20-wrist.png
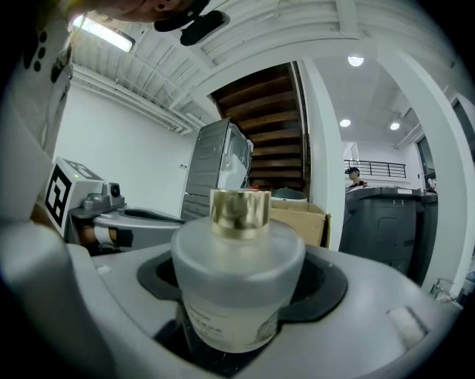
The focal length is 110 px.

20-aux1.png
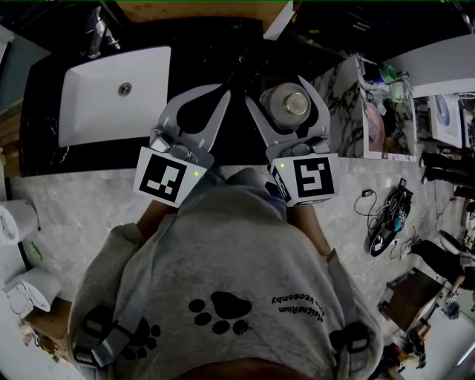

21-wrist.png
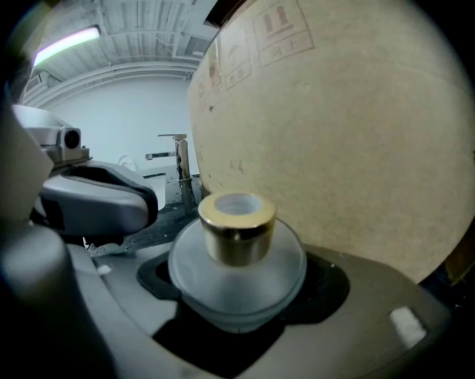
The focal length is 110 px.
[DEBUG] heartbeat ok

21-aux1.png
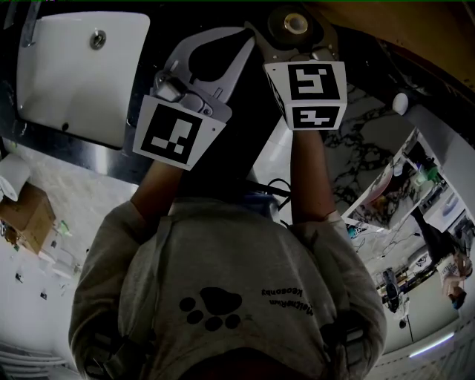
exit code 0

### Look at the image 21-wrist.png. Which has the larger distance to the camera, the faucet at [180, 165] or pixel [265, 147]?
The faucet at [180, 165]

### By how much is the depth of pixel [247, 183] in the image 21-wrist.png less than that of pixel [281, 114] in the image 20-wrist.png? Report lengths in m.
1.26 metres

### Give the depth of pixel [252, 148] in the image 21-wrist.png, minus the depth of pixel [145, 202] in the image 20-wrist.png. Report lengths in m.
-1.76 metres

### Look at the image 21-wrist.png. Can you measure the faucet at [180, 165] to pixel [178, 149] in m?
0.06 metres

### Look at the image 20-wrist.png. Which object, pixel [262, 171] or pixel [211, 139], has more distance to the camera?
Pixel [262, 171]

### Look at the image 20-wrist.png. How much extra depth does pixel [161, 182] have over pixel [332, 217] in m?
1.72 metres

